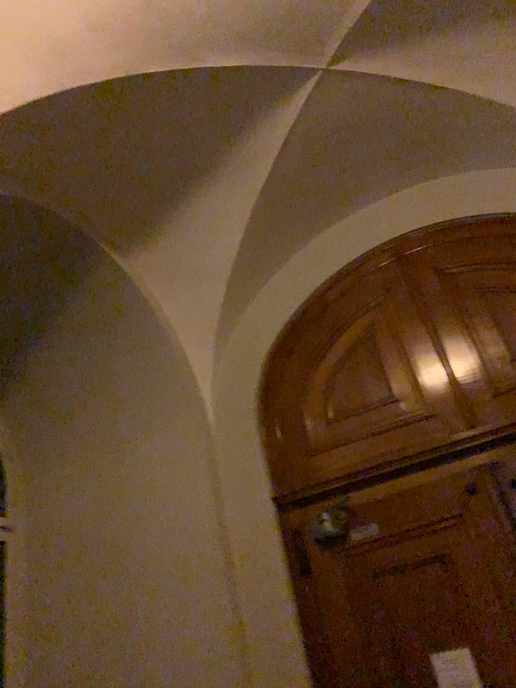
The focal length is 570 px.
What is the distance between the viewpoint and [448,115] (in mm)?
3566

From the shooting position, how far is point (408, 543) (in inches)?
127

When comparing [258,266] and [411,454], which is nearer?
[411,454]

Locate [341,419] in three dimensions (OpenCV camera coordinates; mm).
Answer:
(566, 552, 3830)

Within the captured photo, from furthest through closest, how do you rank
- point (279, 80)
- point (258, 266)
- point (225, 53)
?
point (258, 266), point (279, 80), point (225, 53)

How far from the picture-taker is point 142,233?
3.88 meters

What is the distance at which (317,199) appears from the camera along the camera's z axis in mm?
4121

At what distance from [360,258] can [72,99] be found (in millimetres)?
2255

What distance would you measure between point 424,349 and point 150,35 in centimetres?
245

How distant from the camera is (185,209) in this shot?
3.81 meters

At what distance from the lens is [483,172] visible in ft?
13.0

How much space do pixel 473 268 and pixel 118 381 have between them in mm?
2581

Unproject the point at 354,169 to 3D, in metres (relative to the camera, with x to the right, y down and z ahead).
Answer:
(0.68, -1.16, 3.95)

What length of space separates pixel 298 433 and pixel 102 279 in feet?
5.53

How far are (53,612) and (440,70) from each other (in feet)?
13.4

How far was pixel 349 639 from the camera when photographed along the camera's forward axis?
128 inches

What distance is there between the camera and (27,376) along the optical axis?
4.14m

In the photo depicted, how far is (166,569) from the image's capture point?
3.60 m

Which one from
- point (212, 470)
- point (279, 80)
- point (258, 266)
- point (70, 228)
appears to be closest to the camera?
point (279, 80)

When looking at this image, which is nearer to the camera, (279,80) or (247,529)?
(279,80)

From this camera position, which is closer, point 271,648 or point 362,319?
point 271,648

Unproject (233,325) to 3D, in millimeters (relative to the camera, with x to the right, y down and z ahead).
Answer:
(-175, -90, 4379)

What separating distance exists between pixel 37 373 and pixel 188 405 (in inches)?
44.2
